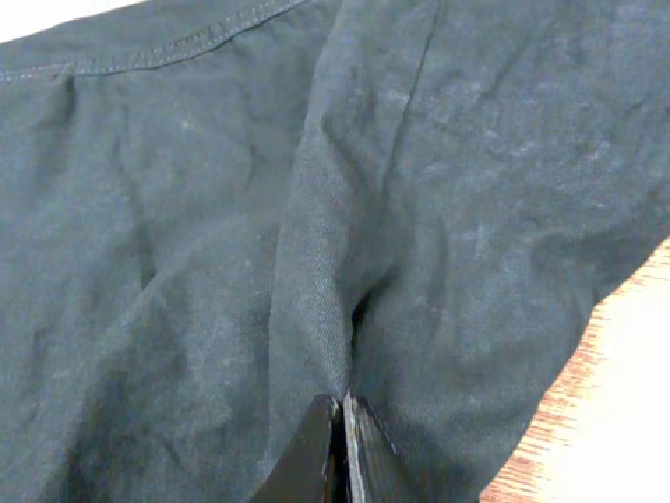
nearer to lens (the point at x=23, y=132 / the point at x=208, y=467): The point at x=208, y=467.
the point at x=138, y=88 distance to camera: 7.7 in.
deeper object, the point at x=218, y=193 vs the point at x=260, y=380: The point at x=218, y=193.
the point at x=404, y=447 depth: 4.7 in.
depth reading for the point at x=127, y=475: 5.2 in.
